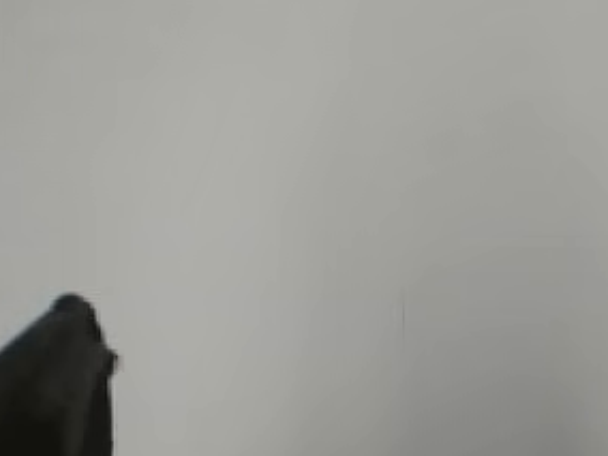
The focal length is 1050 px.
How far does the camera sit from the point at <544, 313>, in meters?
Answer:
0.367m
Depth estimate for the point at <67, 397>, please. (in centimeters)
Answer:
10.7cm
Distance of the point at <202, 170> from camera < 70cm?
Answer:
yep
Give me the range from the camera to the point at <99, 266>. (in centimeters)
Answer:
37.9cm
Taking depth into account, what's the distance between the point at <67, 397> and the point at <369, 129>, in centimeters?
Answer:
31.0cm
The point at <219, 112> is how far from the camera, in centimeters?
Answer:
41.3cm
